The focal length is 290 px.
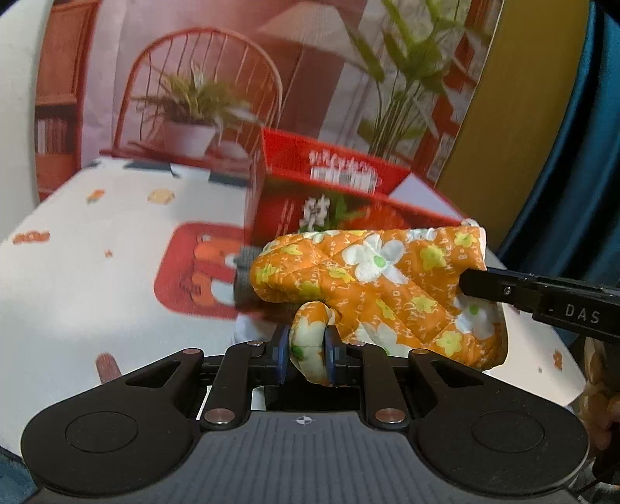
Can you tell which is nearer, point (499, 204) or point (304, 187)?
point (304, 187)

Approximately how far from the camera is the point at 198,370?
0.088m

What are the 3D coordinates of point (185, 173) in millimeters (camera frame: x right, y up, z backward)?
(-243, 180, -539)

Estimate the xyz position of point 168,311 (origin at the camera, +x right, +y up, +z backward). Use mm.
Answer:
(-136, -49, -264)

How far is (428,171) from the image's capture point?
787mm

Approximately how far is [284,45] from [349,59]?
0.163 meters

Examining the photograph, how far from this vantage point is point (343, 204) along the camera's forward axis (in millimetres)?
309

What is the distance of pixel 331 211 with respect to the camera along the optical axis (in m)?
0.313

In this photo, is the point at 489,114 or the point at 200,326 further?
the point at 489,114

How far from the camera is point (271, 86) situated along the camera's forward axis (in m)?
0.604

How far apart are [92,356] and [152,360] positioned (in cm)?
5.8

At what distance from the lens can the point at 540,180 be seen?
614 mm

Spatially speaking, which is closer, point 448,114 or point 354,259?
point 354,259

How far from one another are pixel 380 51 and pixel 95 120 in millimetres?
759

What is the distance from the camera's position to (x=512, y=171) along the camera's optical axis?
26.71 inches

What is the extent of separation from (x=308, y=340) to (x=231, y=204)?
0.381 meters

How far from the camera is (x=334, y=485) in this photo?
0.040 meters

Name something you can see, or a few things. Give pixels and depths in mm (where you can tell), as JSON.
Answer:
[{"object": "white patterned tablecloth", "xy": [97, 240], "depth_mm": 301}, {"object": "orange flowered oven mitt", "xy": [372, 287], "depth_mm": 196}, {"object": "red strawberry box", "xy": [329, 194], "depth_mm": 300}, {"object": "grey cloth", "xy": [244, 279]}]
